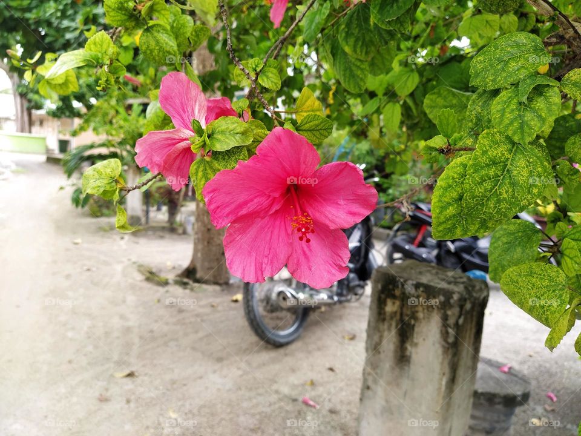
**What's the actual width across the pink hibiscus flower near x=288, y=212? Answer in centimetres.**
11.7

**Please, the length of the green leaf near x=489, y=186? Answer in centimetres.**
8.7

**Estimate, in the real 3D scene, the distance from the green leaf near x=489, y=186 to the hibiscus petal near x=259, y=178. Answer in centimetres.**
15.1

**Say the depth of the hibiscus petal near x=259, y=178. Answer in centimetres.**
41.9

